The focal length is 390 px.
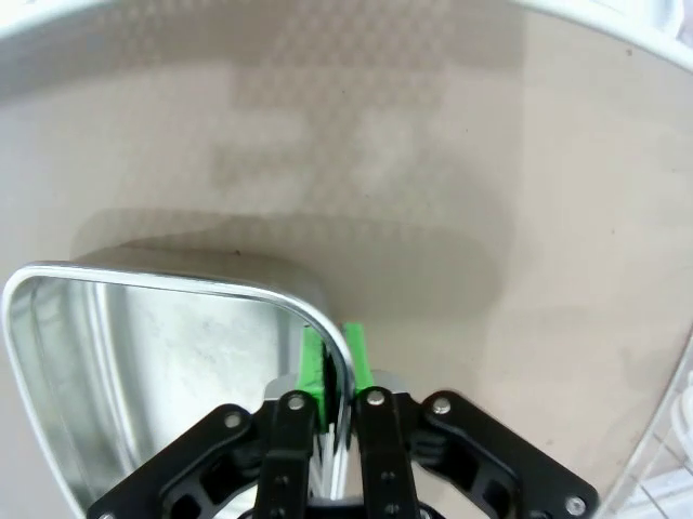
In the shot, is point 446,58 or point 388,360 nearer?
point 446,58

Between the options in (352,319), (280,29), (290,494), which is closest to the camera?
(290,494)

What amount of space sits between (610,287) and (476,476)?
4.76 inches

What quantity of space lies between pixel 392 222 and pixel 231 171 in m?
0.06

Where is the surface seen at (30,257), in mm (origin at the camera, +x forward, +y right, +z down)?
(150, -159, -4)

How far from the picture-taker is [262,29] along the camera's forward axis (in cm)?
12.7

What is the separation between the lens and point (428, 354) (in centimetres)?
16.1

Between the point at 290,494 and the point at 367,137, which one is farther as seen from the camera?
the point at 367,137

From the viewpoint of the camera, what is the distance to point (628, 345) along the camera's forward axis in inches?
6.47

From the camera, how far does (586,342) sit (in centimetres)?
16.2

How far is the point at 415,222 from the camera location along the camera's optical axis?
147 mm

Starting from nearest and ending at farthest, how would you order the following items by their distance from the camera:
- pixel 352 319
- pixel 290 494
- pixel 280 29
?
pixel 290 494
pixel 280 29
pixel 352 319

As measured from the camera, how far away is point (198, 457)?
0.274 feet

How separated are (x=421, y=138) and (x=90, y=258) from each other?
0.15 meters

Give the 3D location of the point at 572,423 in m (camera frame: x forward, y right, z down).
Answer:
(0.175, 0.118, 0.084)

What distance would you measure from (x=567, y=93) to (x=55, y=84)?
8.76 inches

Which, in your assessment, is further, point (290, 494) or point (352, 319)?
point (352, 319)

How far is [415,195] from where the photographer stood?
0.473 ft

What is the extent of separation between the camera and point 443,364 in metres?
0.16

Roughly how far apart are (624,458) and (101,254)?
1.027ft

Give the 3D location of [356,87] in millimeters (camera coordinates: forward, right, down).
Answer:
(134, 2, -65)

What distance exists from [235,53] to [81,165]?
8.2 centimetres

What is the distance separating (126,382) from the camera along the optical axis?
6.58 inches
